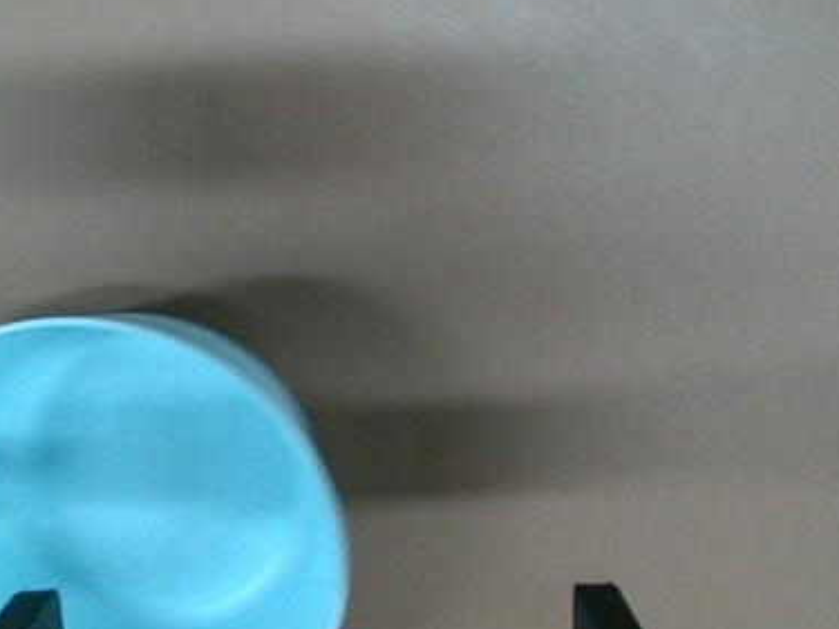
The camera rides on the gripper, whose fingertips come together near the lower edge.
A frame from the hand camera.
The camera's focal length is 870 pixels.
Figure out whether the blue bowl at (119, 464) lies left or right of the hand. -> Left
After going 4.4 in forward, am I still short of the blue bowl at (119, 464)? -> Nope
